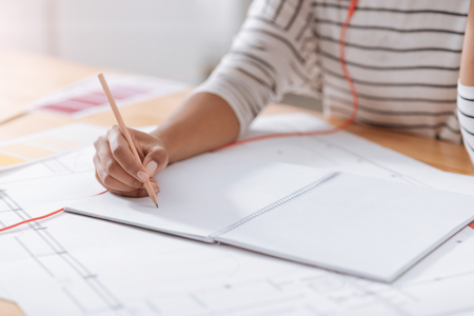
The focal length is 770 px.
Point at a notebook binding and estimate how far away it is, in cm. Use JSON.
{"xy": [277, 203], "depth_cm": 84.2}
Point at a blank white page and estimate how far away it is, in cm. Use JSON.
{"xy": [202, 196], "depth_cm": 87.2}
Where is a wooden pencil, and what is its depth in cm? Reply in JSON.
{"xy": [125, 132], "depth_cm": 88.7}
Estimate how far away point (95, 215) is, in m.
0.830
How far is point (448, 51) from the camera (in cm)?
106.4
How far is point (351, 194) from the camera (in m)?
0.859
